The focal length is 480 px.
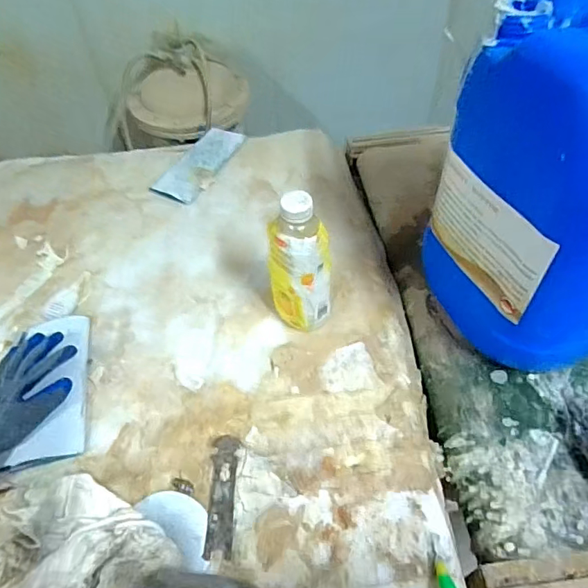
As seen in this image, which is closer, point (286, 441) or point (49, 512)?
point (49, 512)

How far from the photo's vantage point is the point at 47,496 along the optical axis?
549mm

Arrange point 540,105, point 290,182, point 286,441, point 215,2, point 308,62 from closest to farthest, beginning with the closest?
point 540,105
point 286,441
point 290,182
point 215,2
point 308,62

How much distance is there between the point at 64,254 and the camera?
0.875m

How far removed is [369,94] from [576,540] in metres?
1.267

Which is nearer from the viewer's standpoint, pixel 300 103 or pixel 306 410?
pixel 306 410

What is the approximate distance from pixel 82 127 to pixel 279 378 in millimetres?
1249

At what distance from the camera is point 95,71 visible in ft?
4.650

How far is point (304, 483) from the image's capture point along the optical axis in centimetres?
59.3

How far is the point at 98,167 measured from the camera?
1.048 meters

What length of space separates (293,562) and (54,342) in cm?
44.8

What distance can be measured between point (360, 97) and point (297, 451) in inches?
46.50

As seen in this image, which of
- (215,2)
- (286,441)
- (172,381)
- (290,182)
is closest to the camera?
(286,441)

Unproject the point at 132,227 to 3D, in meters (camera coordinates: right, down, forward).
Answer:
(-0.310, -0.128, 0.924)

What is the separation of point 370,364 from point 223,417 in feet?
0.720

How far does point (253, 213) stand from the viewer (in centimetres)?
93.5

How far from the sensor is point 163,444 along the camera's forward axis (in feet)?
2.074

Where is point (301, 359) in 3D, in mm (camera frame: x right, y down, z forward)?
(12, 96, 704)

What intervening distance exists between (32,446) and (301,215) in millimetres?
454

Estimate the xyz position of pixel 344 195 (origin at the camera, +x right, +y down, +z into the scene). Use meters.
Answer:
(0.098, -0.190, 0.936)

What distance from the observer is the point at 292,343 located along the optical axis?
2.370ft

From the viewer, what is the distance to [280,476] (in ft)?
1.968

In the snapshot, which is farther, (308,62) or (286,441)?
(308,62)
